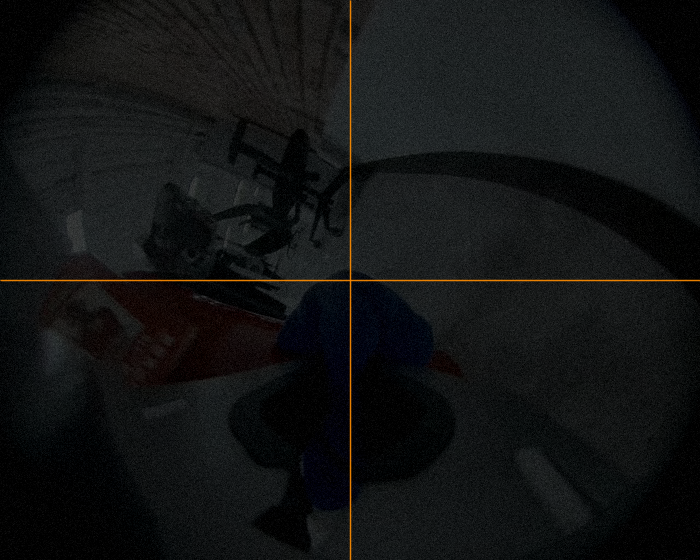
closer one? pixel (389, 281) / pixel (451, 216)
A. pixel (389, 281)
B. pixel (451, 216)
B
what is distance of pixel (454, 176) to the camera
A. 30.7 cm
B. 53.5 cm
A
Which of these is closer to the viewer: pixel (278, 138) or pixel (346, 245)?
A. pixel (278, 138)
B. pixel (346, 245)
B
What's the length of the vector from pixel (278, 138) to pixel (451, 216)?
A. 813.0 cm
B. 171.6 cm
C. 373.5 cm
B
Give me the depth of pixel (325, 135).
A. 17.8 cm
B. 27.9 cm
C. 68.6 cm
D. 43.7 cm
C
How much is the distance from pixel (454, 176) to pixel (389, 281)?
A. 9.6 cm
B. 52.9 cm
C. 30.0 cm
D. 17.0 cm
C
